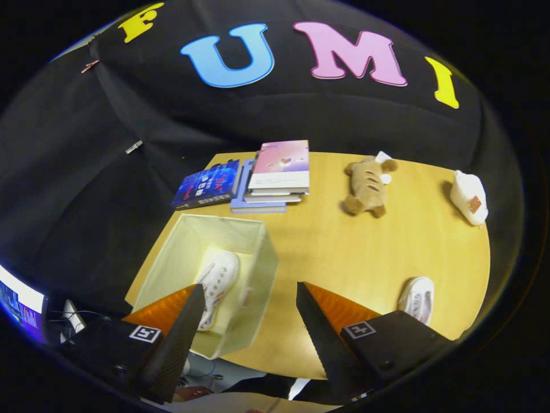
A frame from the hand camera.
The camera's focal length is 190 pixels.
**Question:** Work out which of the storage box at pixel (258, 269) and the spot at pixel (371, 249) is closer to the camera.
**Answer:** the storage box at pixel (258, 269)

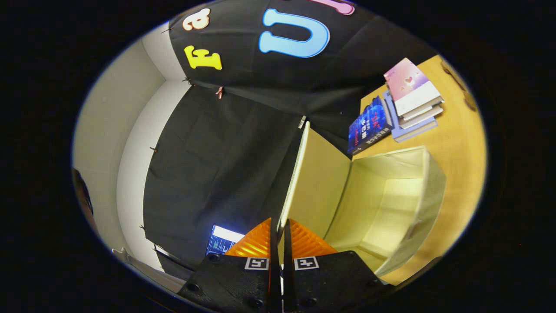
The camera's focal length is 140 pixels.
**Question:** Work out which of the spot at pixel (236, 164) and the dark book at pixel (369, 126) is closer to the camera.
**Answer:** the dark book at pixel (369, 126)

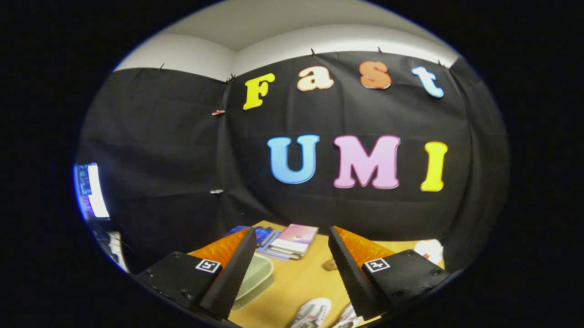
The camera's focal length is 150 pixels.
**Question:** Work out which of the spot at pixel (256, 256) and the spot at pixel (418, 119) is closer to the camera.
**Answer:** the spot at pixel (256, 256)

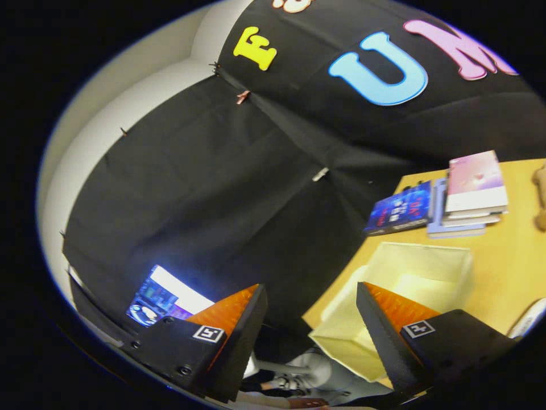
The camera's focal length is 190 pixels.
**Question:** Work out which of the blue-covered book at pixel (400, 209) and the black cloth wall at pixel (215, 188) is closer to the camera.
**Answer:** the blue-covered book

